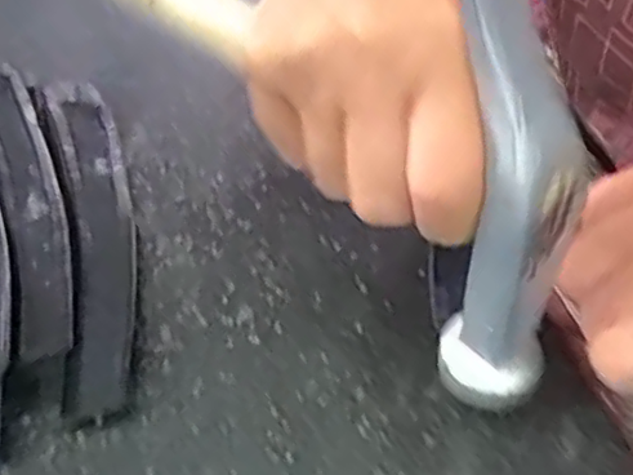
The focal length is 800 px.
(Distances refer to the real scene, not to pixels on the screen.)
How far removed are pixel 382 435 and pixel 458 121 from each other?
10.1cm

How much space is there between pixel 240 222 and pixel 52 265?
2.72 inches

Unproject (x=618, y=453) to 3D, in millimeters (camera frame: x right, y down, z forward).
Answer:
(89, 63, 231)

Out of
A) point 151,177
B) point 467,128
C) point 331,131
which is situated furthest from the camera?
point 151,177

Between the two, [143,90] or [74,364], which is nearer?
[74,364]

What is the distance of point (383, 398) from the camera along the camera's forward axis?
0.249 m

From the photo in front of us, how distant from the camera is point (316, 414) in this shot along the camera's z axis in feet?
0.811

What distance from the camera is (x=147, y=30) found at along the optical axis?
0.400 m

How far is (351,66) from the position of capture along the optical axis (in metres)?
0.200

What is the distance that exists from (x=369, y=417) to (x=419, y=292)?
5.1cm

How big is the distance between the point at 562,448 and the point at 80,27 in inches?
16.86

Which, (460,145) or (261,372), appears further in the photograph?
(261,372)

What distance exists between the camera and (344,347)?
10.36 inches

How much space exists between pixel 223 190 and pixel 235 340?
74 mm

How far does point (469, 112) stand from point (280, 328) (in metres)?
0.112

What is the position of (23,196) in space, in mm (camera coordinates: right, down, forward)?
(-111, -15, 312)

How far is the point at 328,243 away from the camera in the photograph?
29.7 centimetres

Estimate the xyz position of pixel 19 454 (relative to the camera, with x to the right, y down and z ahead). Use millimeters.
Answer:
(-90, 66, 246)

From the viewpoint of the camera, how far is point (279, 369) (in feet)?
0.855

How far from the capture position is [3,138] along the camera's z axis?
0.333m

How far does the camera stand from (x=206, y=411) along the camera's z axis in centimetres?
25.1

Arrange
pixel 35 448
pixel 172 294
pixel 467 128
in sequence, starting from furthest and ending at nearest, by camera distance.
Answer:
pixel 172 294 → pixel 35 448 → pixel 467 128

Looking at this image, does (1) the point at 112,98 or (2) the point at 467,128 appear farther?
(1) the point at 112,98
